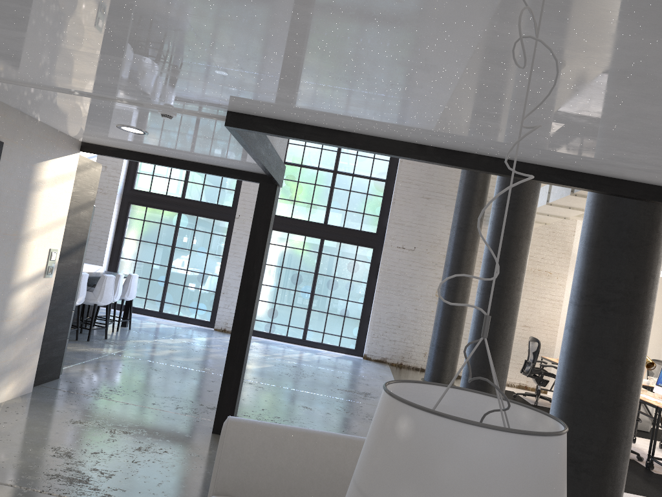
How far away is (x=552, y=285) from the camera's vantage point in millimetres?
11183

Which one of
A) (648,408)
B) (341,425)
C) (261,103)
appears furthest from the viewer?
(648,408)

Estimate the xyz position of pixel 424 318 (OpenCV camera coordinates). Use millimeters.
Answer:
(1836, 1192, 11266)

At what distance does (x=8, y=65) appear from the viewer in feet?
9.86

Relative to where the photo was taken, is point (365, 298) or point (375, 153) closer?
point (375, 153)

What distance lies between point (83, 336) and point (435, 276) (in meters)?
6.45

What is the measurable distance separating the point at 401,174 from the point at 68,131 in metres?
7.59

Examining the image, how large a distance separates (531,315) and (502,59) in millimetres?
10110

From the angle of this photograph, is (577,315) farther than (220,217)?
No

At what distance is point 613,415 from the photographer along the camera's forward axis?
366 centimetres

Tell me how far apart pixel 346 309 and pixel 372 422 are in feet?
34.9

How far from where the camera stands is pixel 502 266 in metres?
6.79

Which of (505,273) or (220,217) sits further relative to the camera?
(220,217)

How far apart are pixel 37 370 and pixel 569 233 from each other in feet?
31.4

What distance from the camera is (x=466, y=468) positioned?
88 cm

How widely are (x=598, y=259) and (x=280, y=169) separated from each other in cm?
256

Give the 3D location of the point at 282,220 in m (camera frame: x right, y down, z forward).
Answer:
(-1.00, -0.76, 11.73)

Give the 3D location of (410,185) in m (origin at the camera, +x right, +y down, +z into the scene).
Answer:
(1.57, -1.43, 11.38)

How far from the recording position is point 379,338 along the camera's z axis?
11.3m

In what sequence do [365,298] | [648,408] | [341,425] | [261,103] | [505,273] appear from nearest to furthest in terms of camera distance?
1. [261,103]
2. [341,425]
3. [505,273]
4. [648,408]
5. [365,298]

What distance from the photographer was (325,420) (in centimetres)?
604

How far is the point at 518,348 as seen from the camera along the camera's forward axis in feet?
36.6

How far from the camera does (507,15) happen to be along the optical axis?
1.53m
